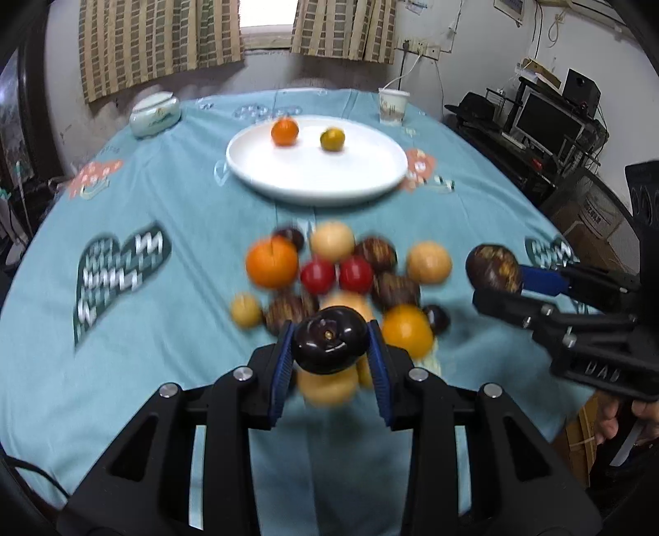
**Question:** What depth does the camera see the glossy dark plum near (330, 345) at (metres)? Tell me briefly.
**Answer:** 0.100 m, roughly.

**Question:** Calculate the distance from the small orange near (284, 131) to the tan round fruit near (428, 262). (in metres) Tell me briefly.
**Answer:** Close to 0.287 m.

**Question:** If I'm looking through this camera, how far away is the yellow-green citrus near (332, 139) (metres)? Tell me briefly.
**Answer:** About 0.353 m.

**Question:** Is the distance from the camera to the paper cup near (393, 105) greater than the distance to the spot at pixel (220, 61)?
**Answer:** No

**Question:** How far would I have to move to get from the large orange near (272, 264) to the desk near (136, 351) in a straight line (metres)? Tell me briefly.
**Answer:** Estimated: 0.142 m.

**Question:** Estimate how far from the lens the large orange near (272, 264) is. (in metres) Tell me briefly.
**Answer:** Estimated at 0.194 m.

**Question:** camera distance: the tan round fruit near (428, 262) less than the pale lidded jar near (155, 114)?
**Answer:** Yes

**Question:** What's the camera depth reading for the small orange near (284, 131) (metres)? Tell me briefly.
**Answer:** Looks like 0.348 m.

